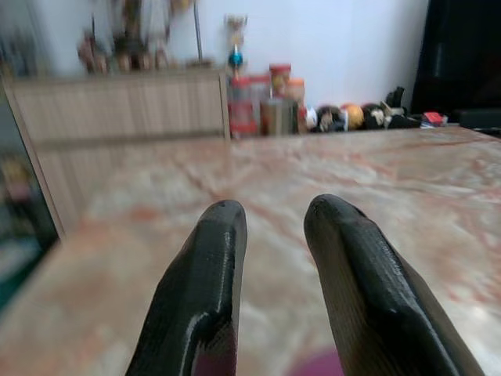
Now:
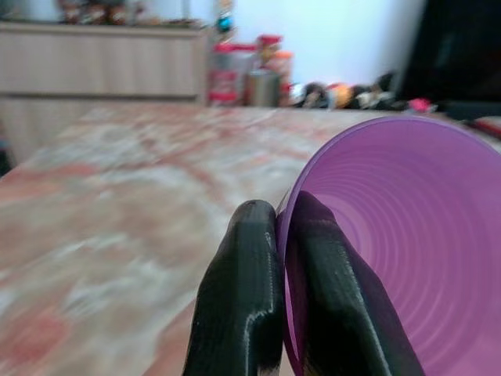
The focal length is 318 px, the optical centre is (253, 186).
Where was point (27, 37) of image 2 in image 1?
[62, 92]
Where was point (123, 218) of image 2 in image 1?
hidden
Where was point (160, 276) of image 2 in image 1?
[260, 317]
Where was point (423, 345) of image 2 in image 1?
out of view
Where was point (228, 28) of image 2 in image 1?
[240, 63]
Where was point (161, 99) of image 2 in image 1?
[189, 137]
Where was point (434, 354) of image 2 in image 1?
out of view
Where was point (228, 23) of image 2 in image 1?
[241, 59]
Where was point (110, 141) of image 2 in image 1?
[159, 183]
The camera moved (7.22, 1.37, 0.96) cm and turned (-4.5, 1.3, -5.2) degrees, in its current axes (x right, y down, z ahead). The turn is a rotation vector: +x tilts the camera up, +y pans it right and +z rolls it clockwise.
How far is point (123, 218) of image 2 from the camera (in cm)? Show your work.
Same point in image 1: hidden, so can't triangulate
Depth by eye ≈ 35.1 cm
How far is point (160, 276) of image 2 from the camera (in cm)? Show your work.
Same point in image 1: (260, 317)
Lens distortion: small
Corrected for the turn = (260, 317) rotated by (4.5, -1.3, 5.2) degrees = (242, 288)
Parallax in x = 242 − 160 = 82 px
Pixels from centre = 242 − 253 = -11 px
Depth = (focal length × move right − pixels from centre × move ahead) ÷ parallax = (318 × 7.22 − (-11) × 0.96) ÷ 82 = (2295.96 − (-10.56)) ÷ 82 = 2306.52 ÷ 82 = 28.1 cm
